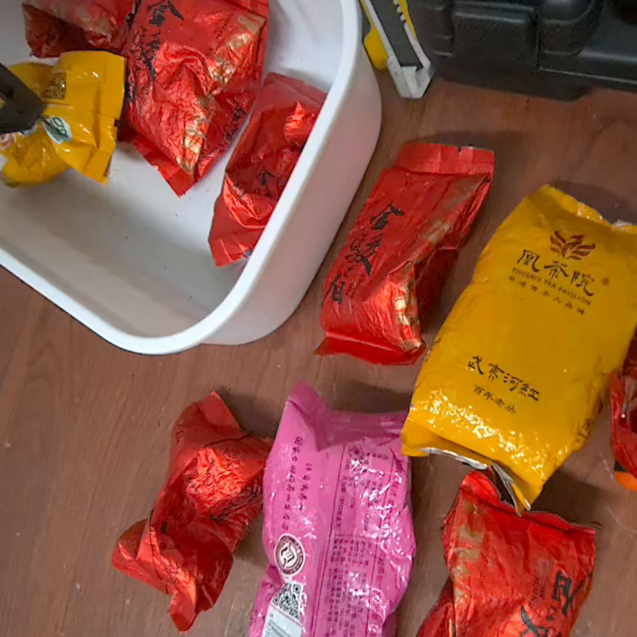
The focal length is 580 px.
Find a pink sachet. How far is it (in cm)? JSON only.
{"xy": [335, 475], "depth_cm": 22.3}
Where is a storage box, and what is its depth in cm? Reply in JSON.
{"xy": [106, 250], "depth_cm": 30.6}
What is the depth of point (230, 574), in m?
0.272
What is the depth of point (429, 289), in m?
0.241
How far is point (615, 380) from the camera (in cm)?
18.8
